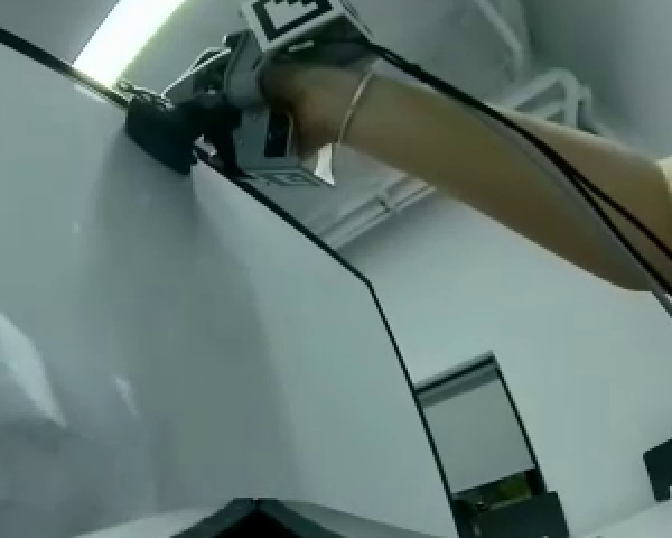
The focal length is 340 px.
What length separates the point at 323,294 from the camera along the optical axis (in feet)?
1.445

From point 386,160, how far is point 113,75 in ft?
4.770

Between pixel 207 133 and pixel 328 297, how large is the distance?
0.251 meters

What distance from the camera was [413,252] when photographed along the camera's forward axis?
2301mm

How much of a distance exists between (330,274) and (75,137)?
379 mm

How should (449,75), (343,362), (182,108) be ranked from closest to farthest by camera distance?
(182,108), (343,362), (449,75)

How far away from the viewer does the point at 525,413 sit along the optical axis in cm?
163.6

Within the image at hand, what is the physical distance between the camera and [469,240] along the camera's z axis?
2.162m

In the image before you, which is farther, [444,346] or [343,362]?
[444,346]

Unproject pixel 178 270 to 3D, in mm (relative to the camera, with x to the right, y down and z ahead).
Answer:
(-106, -2, 214)

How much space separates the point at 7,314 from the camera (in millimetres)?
98

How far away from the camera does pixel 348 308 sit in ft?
1.655

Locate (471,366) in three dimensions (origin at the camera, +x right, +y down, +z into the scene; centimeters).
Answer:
(81.0, 54.0, 193.4)

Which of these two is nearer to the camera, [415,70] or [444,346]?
[415,70]

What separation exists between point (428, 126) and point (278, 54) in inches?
4.70

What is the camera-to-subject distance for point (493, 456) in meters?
1.706

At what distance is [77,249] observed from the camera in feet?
0.467
